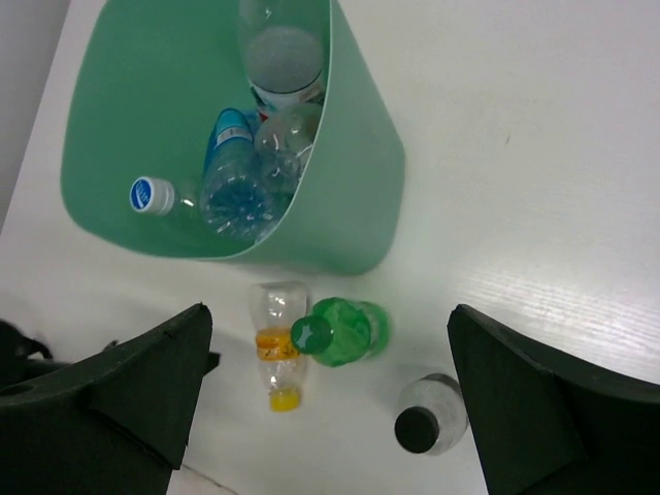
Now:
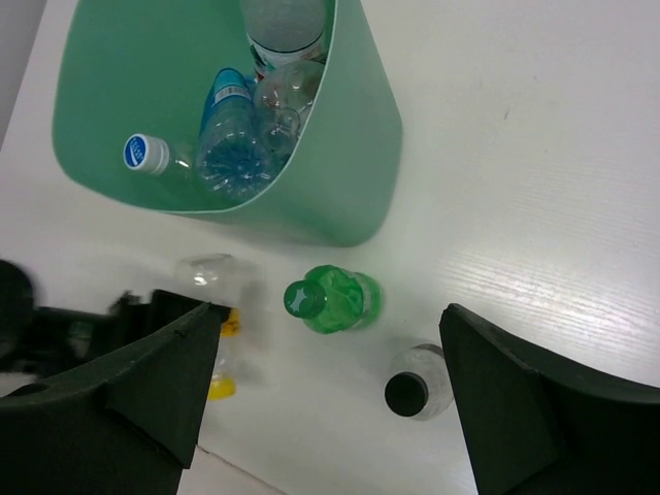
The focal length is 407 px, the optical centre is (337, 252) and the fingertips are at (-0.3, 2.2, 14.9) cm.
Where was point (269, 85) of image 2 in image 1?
[269, 129]
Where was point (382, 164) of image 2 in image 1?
[384, 194]
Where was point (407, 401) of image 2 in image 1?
[418, 438]
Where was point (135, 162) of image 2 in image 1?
[141, 204]
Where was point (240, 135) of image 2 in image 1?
[241, 179]
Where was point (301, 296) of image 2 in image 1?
[307, 333]
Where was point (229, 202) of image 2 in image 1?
[233, 243]
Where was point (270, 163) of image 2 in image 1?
[272, 203]
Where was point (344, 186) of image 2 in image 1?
[347, 221]
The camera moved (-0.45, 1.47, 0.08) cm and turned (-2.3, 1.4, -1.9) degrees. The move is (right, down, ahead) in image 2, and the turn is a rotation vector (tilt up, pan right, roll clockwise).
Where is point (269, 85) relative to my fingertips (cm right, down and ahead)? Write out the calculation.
Same point in image 1: (269, 129)
Lens distortion: small
Without the rotation = (269, 129) rotated by (2.3, -1.4, 1.9) degrees = (262, 108)
Disparity in y = 108 - 85 = 23 px
Pixels from centre = 108 - 252 = -144 px
Depth = (focal length · move down - pixels from centre · move ahead) / disparity = (407 · 1.47 - (-144) · 0.08) / 23 = (598.29 - (-11.52)) / 23 = 609.81 / 23 = 26.5 cm
Right of the camera = (x - centre x) · depth / focal length = (269 - 337) · 26.5 / 407 = -4.4 cm
Down from the camera = (y - centre y) · depth / focal length = (85 - 252) · 26.5 / 407 = -10.9 cm
Offset = (right, down, depth) - fingertips = (-4.4, -10.9, 26.5) - (-0.3, 2.2, 14.9) = (-4.1, -13.1, 11.6) cm
Between the fingers? no
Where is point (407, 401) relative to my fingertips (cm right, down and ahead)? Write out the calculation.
Same point in image 1: (418, 438)
Lens distortion: small
Without the rotation = (418, 438) rotated by (2.3, -1.4, 1.9) degrees = (401, 420)
Disparity in y = 420 - 401 = 19 px
Pixels from centre = 420 - 252 = 168 px
Depth = (focal length · move down - pixels from centre · move ahead) / disparity = (407 · 1.47 - 168 · 0.08) / 19 = (598.29 - 13.44) / 19 = 584.85 / 19 = 30.8 cm
Right of the camera ≈ 5.4 cm
Down from the camera ≈ 11.4 cm
Offset = (right, down, depth) - fingertips = (5.4, 11.4, 30.8) - (-0.3, 2.2, 14.9) = (5.7, 9.2, 15.9) cm
Between the fingers? no
